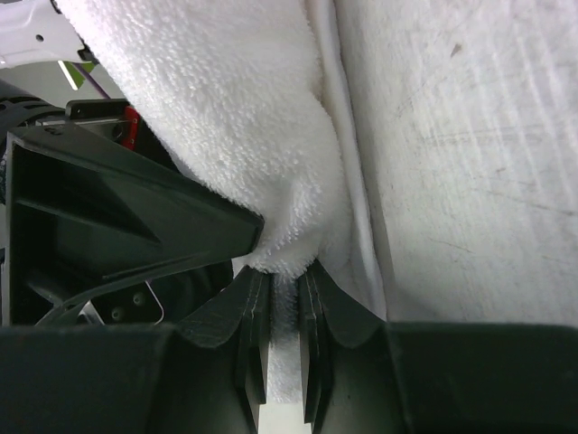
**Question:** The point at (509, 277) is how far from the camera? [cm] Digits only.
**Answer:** 6

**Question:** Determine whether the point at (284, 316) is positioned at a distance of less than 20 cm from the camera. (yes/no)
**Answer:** Yes.

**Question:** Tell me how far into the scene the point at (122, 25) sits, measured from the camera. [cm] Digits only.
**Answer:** 9

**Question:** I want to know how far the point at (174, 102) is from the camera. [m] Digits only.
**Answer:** 0.10

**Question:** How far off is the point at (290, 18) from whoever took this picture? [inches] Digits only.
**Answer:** 4

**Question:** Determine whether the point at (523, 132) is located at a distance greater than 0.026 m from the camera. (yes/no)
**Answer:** Yes.

